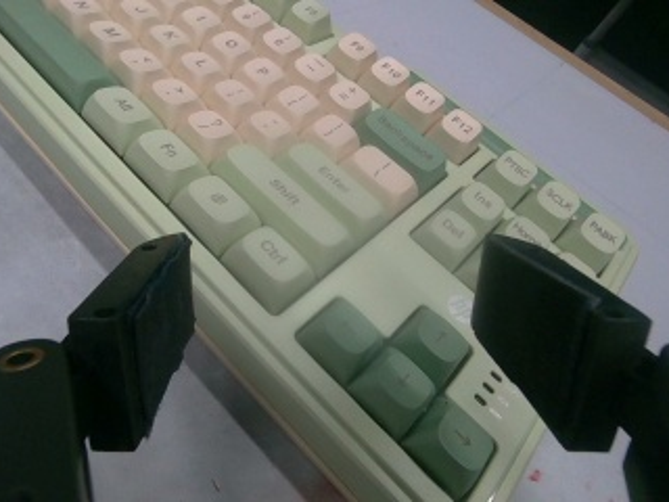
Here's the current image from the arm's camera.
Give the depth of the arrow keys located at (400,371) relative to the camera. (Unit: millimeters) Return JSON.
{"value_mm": 118}
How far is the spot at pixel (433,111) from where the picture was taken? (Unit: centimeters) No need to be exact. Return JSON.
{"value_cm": 18}
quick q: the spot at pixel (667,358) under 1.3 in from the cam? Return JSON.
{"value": false}
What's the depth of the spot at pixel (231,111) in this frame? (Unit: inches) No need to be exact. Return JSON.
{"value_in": 6}
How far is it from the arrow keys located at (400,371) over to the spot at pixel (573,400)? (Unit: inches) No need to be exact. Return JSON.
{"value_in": 2}
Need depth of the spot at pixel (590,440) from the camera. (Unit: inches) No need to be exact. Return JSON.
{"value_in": 3}
